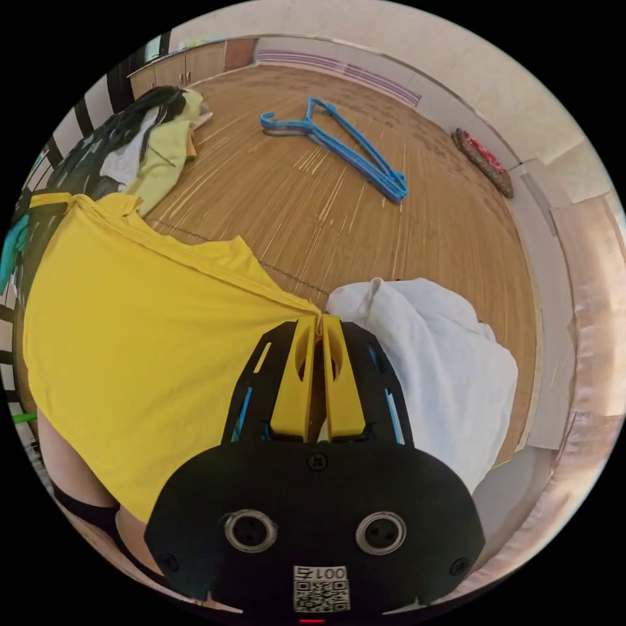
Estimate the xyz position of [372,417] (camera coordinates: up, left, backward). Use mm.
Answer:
(-37, -22, -61)

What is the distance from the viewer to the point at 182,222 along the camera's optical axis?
18.9 cm

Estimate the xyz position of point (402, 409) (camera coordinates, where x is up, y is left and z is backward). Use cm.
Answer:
(-3.6, -3.5, -6.3)

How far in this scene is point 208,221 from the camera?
201 mm

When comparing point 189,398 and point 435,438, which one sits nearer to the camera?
point 435,438

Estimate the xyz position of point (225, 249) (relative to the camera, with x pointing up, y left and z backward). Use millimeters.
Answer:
(82, 106, -194)

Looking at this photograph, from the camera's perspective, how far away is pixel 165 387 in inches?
5.82

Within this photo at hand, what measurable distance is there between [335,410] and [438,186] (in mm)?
640

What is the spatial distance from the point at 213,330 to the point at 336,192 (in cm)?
28.6

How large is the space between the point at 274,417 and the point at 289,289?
0.172 metres

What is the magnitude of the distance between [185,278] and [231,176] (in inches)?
7.54

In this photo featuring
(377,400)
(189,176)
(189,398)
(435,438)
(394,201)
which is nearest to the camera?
(377,400)

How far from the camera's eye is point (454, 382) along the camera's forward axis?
10.3 centimetres

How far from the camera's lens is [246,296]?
0.185 metres

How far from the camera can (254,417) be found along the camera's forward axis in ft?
0.202

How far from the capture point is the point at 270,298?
19.2cm

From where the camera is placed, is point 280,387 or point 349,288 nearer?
point 280,387

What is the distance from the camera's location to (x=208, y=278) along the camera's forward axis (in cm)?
17.6

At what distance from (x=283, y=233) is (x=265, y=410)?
0.733ft

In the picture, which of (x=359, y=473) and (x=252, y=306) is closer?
(x=359, y=473)

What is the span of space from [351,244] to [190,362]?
25.9 centimetres

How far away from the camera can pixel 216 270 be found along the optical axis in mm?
177

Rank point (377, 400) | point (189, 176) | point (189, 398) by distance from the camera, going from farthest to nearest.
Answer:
point (189, 176)
point (189, 398)
point (377, 400)
